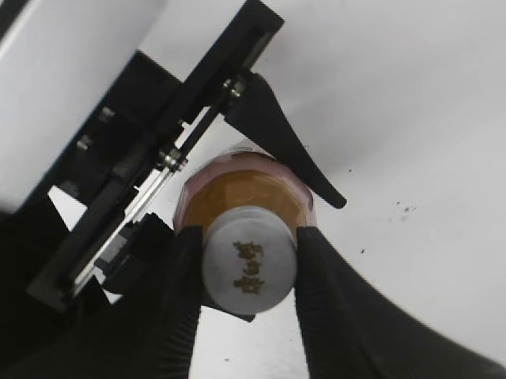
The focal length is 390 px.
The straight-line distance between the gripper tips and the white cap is 1.1 cm.
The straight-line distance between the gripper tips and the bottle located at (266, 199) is 2.4 cm.
